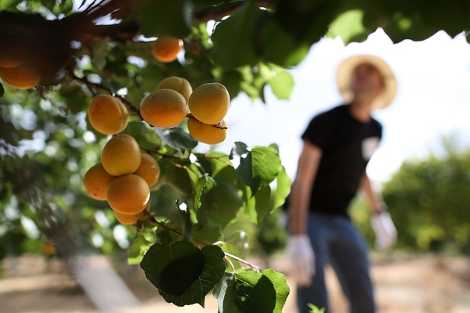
Estimate the camera's range to the white glove at (301, 258).
2.52 m
How far into the scene is the straw hat, counting from the camera?
3.42 m
The black t-shirt — depth?
2.80 m
Pick the farther one: the spot at pixel (182, 172) or the spot at pixel (1, 44).
The spot at pixel (182, 172)
Give an estimate of the distance between the black t-shirt at (340, 157) and the straw hat at (348, 78).
0.80 m
i need the depth for the spot at pixel (183, 259)
1.41 m
Guess how far the spot at pixel (309, 145) is from the lens.
2.69 m
Estimate the distance that separates the spot at pixel (183, 259) and the white glove at (301, 258).
1.21 m
